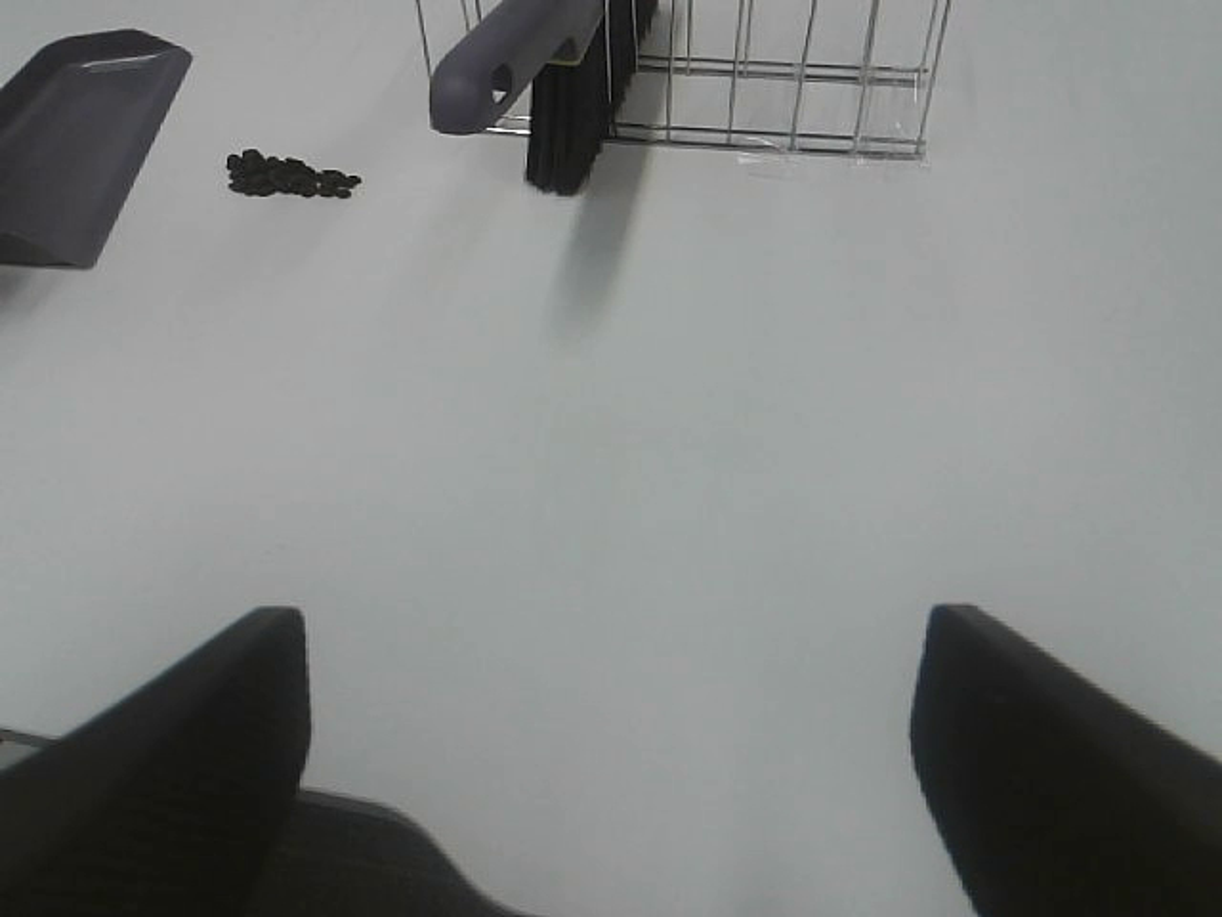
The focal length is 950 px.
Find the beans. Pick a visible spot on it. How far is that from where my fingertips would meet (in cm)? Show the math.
Where the fingertips would meet: at (613, 673), depth ≈ 12.0 cm
Beans: at (291, 178), depth ≈ 56.2 cm
Ahead = object depth - fingertip depth = 56.2 - 12.0 = 44.2 cm
Right of the fingertips ≈ -18.8 cm
Down from the fingertips ≈ -17.6 cm
Total distance = sqrt(ahead^2 + right^2 + down^2) = sqrt(44.2^2 + (-18.8)^2 + (-17.6)^2) = 51.2 cm
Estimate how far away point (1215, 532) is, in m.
0.394
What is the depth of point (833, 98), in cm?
60.4
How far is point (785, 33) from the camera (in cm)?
65.3
